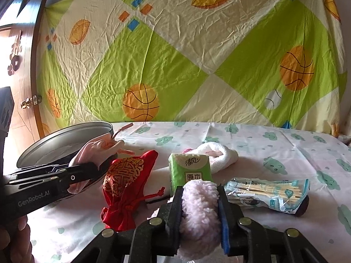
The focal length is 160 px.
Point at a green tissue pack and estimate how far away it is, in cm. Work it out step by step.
Location: (190, 171)
Opposite edges: (169, 174), (210, 171)
Size in pixels = √((210 - 169)² + (174 - 171)²) = 41 px
Real size ≈ 4.9 cm
Distance = focal length × real size / size in pixels = 160 × 4.9 / 41 = 19.1 cm
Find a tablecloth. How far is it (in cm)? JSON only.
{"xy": [326, 204], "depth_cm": 17.1}
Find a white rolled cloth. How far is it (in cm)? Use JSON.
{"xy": [220, 155], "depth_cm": 21.6}
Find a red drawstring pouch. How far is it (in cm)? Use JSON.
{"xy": [127, 186], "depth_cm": 17.1}
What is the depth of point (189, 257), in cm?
7.7
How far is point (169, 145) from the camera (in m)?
0.380
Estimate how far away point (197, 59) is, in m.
0.431
